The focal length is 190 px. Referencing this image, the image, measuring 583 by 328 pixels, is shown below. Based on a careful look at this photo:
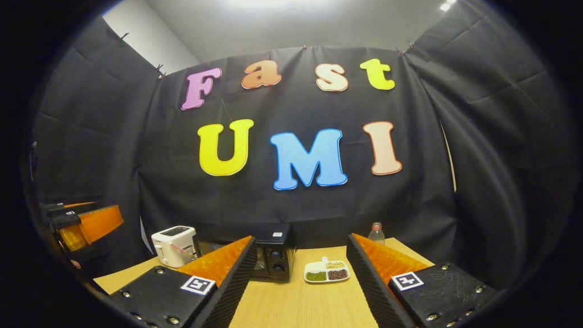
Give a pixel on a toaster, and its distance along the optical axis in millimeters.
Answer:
(174, 245), 505 millimeters

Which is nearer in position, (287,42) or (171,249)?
(171,249)

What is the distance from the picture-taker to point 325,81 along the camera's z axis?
887mm

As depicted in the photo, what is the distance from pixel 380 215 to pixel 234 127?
0.876m

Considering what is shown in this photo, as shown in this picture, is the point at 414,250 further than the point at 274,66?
No

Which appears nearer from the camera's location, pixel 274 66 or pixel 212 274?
pixel 212 274

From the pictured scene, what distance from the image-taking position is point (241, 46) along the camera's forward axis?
7.185ft

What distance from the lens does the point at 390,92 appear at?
0.847 m

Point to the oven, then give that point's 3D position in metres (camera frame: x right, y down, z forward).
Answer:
[273, 260], at (-0.059, 0.334, 0.479)

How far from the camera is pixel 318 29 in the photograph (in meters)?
1.836

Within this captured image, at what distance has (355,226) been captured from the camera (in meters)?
0.771

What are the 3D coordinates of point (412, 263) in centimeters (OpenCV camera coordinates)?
(7.5, 7.1, 7.8)

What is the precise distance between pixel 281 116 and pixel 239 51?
2.438 m

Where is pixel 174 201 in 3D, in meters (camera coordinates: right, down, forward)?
(-0.664, 0.241, 0.849)

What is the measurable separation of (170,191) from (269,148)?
0.646 meters

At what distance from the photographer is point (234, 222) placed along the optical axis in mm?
812

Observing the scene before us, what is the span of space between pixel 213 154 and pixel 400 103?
1064 mm

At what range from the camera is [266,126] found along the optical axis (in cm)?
86.0

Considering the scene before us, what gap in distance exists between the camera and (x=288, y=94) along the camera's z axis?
34.61 inches
